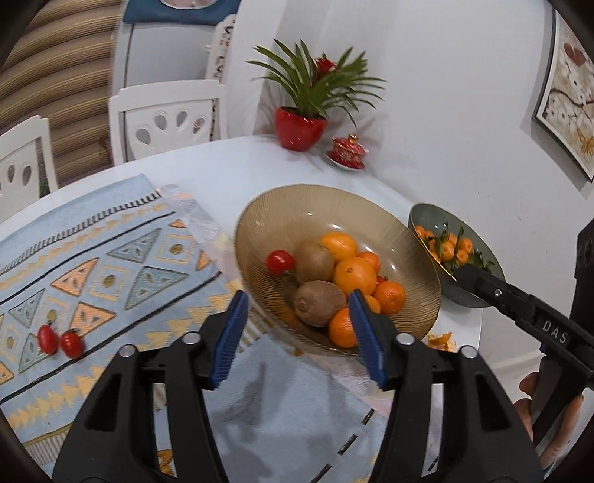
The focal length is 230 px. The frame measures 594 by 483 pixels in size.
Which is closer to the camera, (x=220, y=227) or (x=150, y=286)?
(x=150, y=286)

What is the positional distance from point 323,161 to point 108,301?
0.613 m

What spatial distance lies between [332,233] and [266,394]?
0.222 meters

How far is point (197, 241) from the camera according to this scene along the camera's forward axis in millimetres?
281

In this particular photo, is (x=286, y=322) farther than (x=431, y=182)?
No

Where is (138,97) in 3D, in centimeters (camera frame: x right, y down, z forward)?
(-40.4, -35.9, 39.5)

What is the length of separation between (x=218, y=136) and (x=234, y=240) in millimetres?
565

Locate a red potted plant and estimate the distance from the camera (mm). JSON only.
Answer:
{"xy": [301, 128], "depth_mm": 576}

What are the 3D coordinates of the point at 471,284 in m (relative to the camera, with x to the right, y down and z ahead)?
(0.125, 0.033, 0.127)

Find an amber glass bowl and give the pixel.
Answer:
[297,212]

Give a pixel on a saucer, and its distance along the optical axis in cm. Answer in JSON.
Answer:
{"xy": [340, 164], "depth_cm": 59.8}

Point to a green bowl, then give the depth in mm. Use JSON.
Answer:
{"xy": [431, 216], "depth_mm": 446}

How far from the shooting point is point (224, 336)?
0.261 ft

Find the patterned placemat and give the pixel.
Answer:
(93, 268)

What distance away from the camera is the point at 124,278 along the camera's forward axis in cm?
20.9

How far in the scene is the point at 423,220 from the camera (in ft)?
1.426

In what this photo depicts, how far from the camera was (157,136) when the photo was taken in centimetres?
49.8

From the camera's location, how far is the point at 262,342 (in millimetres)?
211

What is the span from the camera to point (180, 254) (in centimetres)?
25.9

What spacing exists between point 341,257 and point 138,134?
59.9 cm

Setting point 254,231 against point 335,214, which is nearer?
point 254,231

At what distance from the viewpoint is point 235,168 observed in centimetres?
48.0
